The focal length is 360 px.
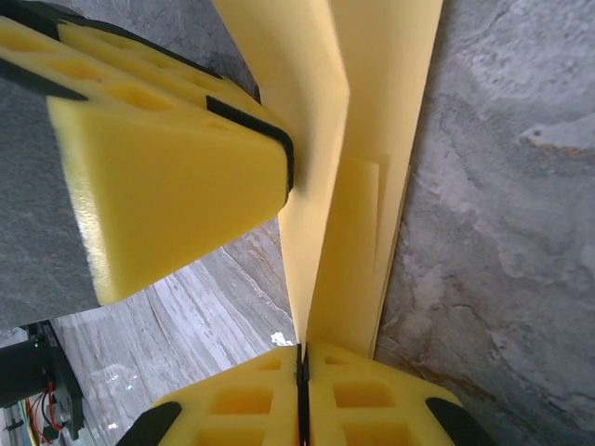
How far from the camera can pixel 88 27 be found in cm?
9.1

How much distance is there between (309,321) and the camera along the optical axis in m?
0.090

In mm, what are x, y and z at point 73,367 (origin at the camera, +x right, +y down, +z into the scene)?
(-228, 146, 365)

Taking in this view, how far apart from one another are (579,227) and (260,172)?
5.4 cm

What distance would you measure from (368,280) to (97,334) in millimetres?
268

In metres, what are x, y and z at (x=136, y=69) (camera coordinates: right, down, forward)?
(-0.036, -0.034, 0.080)

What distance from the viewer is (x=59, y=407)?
40.4 centimetres

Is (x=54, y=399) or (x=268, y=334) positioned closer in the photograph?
(x=268, y=334)

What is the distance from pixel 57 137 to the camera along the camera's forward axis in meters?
0.052

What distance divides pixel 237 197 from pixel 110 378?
26.3 cm

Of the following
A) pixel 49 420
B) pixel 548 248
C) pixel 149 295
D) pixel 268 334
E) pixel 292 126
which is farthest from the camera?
pixel 49 420

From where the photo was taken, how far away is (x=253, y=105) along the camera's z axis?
89 mm

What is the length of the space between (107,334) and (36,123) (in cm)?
24.4

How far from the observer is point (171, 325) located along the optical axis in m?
0.170

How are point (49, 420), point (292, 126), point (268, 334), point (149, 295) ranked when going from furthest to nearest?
point (49, 420) → point (149, 295) → point (268, 334) → point (292, 126)

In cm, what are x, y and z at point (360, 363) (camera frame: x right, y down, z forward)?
(1.2, 2.8, 7.3)

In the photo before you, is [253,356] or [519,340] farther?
[253,356]

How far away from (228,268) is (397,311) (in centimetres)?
6.6

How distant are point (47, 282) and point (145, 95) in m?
0.038

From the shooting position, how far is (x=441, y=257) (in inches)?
2.79

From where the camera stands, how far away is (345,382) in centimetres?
6.6

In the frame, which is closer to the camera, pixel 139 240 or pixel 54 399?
pixel 139 240

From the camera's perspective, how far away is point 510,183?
2.37 inches
